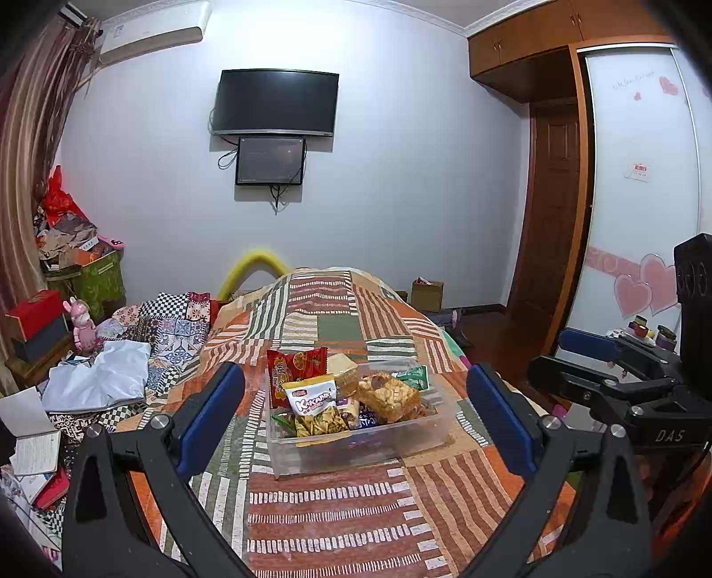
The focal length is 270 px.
<question>Depth reading at point (272, 468)?</question>
<answer>272 millimeters.</answer>
<question>camera to point (261, 360) distance pls</question>
<answer>529 millimeters.</answer>
<question>What's the camera depth reading for point (343, 484)?</question>
<answer>274 millimeters.</answer>
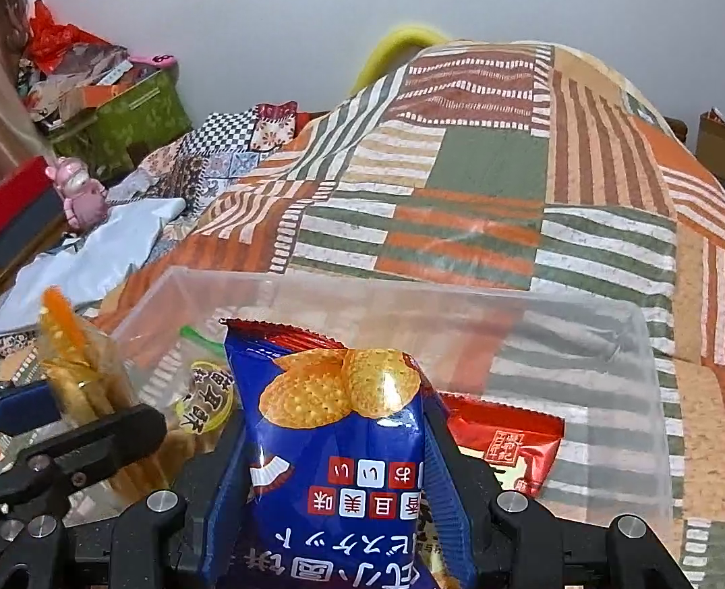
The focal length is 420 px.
<question>Depth reading at point (311, 527)?</question>
<answer>94 millimeters.</answer>
<question>camera to point (618, 141) distance pls</question>
<answer>368 millimeters.</answer>
<question>What's the camera depth reading for point (448, 63)?</question>
<answer>503 millimeters.</answer>
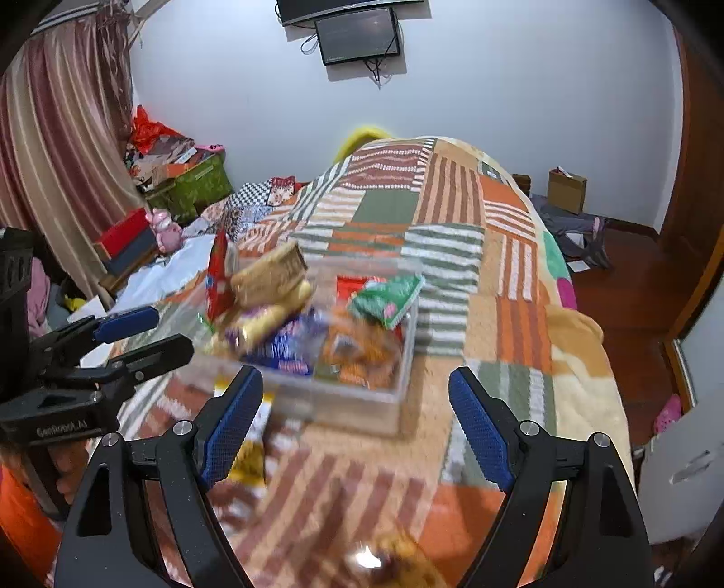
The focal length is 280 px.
<question>Depth reading at point (480, 109)?</question>
<answer>1098 millimeters.</answer>
<question>camera to point (466, 393) distance pls</question>
<answer>94 millimeters.</answer>
<question>What's the camera depth reading for point (354, 101)?</question>
<answer>1235 millimeters.</answer>
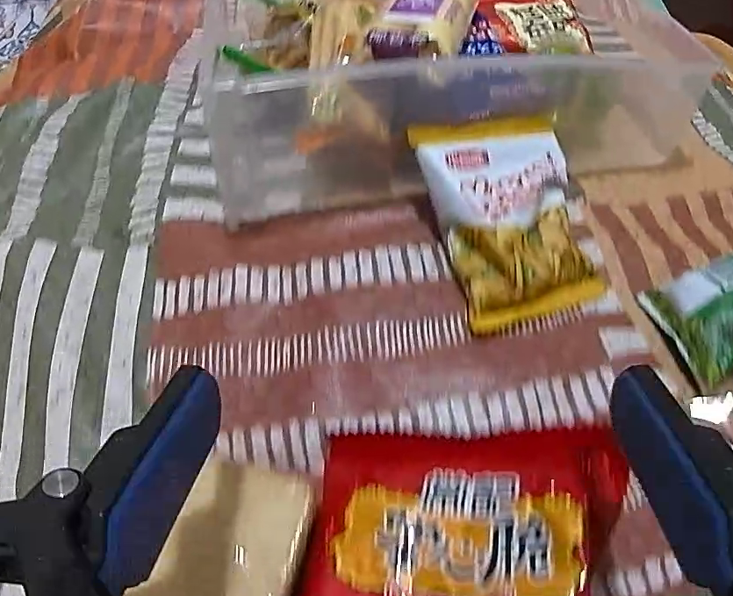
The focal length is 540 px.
<question>Depth reading at point (348, 33)?</question>
<answer>224 millimeters.</answer>
<question>camera to point (596, 505) distance pls</question>
<answer>127 millimeters.</answer>
<question>What's the camera depth reading for point (341, 263)?</question>
<answer>221 millimeters.</answer>
